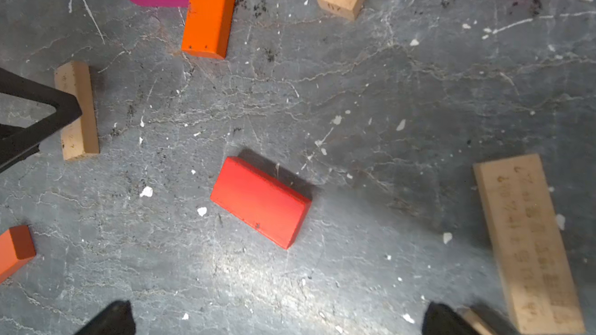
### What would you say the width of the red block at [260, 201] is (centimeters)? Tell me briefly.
A gripper closing on the red block at [260, 201] needs an opening of about 3.2 centimeters.

